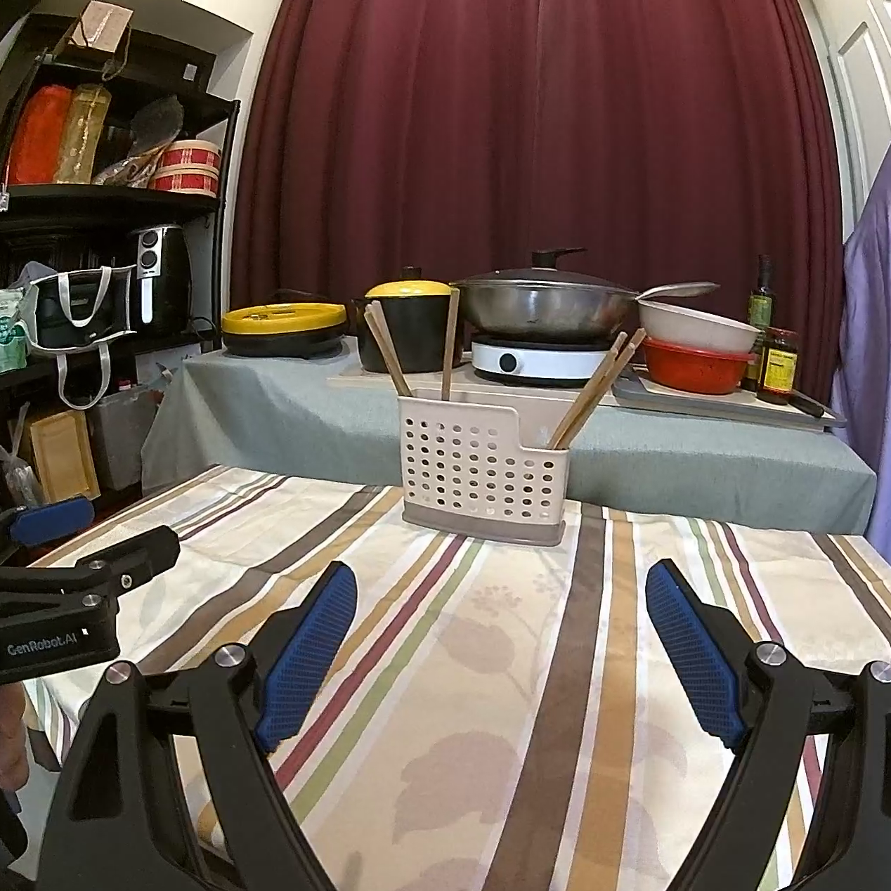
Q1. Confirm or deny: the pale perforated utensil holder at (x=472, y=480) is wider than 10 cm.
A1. yes

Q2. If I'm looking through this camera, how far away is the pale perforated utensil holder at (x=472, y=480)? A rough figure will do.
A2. 0.45 m

